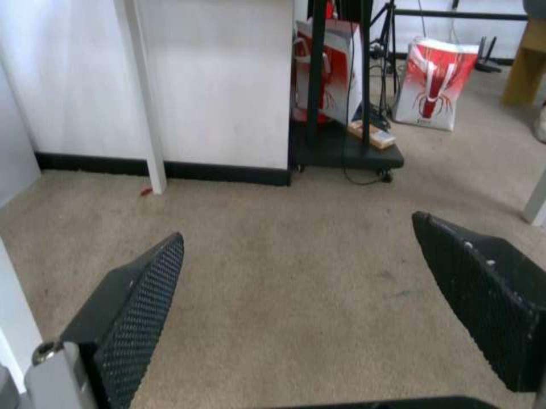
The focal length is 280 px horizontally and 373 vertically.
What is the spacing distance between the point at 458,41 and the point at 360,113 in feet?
7.047

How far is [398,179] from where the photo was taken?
1.043m

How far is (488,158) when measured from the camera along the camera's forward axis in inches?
47.81

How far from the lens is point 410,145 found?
4.154 ft

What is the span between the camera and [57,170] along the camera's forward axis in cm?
98.2

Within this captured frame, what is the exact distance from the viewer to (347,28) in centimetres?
97.4

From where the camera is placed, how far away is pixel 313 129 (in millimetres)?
1005

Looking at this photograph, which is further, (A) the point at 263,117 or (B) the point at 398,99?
(B) the point at 398,99

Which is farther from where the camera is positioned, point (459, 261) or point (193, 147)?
point (193, 147)

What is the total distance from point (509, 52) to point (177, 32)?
3.186 meters

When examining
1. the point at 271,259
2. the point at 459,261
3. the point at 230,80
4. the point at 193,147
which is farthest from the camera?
the point at 193,147

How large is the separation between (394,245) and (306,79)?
0.568 m

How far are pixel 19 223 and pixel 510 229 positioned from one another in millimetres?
1480

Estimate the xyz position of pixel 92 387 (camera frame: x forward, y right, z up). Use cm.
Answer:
(6.9, -4.7, -3.4)

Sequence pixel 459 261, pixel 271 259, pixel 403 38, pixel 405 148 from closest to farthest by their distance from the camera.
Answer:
pixel 459 261, pixel 271 259, pixel 405 148, pixel 403 38

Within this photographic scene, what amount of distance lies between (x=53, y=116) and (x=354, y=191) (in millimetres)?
1038

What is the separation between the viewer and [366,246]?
2.543 ft

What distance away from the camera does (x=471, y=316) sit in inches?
3.32

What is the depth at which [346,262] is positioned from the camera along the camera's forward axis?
728 millimetres

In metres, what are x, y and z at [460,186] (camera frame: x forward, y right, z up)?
(1.038, 0.695, 0.071)

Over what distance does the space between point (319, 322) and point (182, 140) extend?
632 mm

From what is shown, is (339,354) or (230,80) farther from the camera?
(230,80)

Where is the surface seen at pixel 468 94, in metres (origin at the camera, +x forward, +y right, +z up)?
(1.943, 1.362, 0.624)
